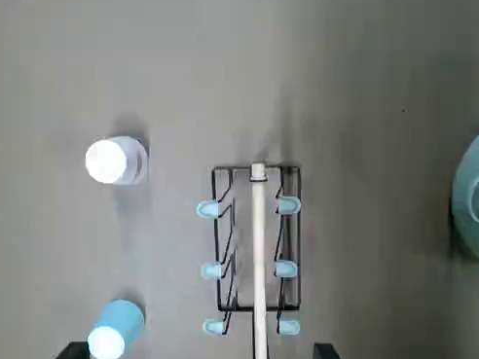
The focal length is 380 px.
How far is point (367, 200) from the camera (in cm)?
57.3
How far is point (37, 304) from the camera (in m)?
0.635
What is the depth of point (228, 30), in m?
0.541
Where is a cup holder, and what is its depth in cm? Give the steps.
Pixel: (255, 254)
Edges: (200, 269), (299, 269)
Size in pixels = 299 - 200 = 99 px
Real size: about 11.5 cm
Distance from the camera = focal length * real size / size in pixels = 380 * 11.5 / 99 = 44.1 cm
